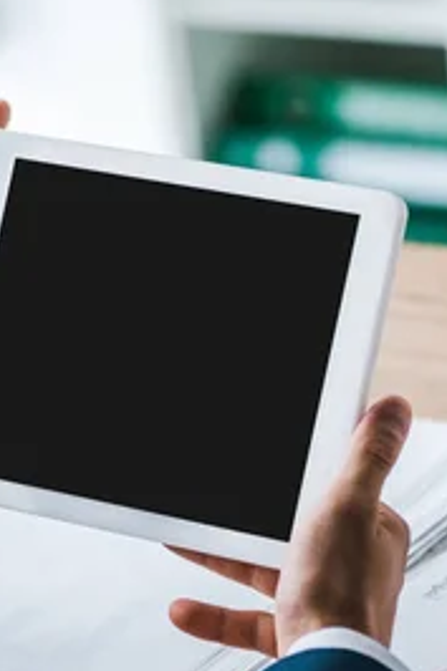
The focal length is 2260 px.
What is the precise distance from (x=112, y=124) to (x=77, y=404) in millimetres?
1767

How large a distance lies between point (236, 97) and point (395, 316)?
1408 millimetres

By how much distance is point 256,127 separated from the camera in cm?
290

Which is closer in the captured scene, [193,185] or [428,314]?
[193,185]

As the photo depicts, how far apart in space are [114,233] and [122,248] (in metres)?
0.01

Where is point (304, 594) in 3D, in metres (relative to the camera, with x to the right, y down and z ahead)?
(0.04, 0.12, 1.06)

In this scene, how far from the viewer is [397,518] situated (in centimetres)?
112

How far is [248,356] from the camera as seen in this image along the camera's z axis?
3.87ft

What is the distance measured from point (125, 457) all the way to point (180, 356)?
0.06 meters

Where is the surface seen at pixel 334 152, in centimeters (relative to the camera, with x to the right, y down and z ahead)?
(14, -23, 280)

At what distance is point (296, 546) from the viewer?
1.08 metres

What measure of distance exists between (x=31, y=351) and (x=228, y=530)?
0.16 m

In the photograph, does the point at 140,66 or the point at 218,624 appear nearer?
the point at 218,624

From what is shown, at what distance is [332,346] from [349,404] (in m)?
0.03

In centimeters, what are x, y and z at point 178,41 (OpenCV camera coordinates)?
(-6, -37, 282)

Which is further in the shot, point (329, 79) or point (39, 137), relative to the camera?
point (329, 79)

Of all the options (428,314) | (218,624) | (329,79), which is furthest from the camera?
(329,79)

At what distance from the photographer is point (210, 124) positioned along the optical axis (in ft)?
9.56

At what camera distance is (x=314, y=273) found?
3.84 ft

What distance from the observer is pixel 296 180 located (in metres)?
1.18

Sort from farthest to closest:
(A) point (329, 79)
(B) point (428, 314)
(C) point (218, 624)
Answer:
(A) point (329, 79)
(B) point (428, 314)
(C) point (218, 624)

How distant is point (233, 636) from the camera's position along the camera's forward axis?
116 centimetres

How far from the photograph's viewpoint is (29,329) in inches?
48.9
